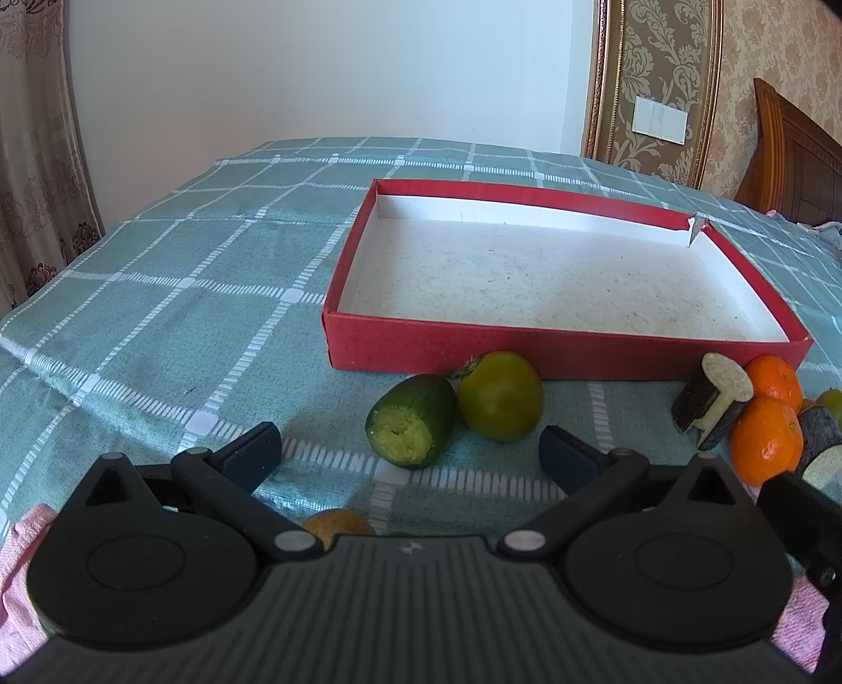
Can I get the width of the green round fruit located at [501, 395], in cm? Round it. 3
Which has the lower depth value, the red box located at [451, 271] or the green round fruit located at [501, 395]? green round fruit
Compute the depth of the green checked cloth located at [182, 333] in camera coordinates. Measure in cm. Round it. 20
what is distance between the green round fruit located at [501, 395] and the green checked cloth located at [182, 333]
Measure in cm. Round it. 18
